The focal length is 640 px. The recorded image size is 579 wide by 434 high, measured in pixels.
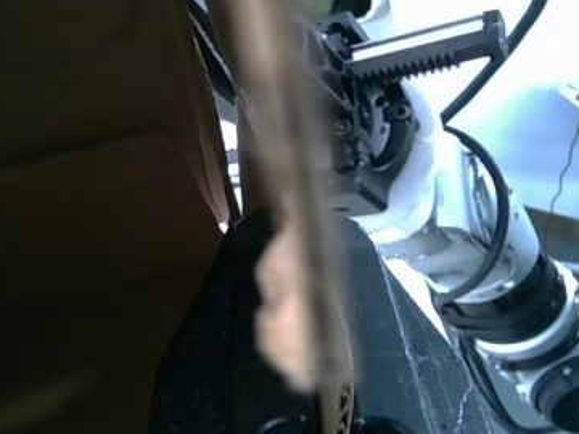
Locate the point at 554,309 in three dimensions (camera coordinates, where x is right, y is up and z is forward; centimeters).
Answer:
(13.3, -4.6, 33.5)

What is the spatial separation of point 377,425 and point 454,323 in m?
0.292

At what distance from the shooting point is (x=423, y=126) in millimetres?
231

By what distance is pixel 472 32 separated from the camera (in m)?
0.198

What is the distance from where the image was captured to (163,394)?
6.6 cm

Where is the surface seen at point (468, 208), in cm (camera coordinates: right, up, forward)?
(7.5, 0.4, 27.6)

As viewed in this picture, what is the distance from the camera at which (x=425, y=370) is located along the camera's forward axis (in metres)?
0.069

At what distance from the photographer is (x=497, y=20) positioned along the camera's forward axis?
19.5 centimetres

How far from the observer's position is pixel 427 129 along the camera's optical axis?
0.233 metres

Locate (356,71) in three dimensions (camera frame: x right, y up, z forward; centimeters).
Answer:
(2.2, 5.0, 21.6)

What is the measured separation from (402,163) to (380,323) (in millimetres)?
167

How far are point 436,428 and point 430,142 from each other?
180mm

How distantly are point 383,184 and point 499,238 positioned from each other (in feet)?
0.293

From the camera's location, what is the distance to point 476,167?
0.293 meters

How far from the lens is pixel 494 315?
0.333m

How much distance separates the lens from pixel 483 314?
0.333 meters
